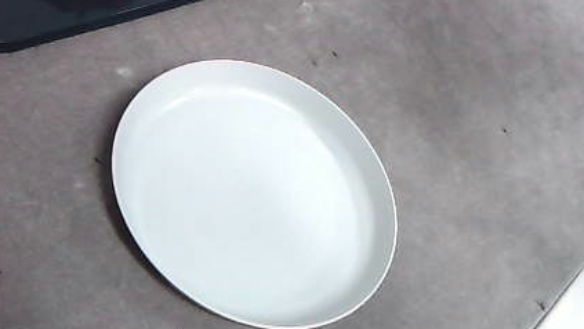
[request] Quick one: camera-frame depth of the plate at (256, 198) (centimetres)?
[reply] Somewhere near 39.8 cm.
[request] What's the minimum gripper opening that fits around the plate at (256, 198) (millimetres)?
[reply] About 187 mm across.
